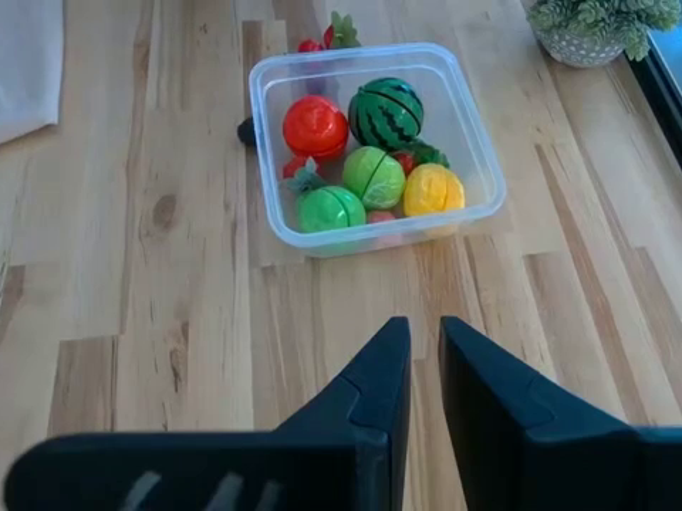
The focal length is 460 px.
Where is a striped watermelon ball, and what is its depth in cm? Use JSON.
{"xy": [385, 112], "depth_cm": 37.9}
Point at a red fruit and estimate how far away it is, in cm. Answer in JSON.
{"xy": [404, 156], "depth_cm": 39.6}
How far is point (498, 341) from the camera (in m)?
0.370
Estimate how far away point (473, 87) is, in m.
0.495
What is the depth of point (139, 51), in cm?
47.8
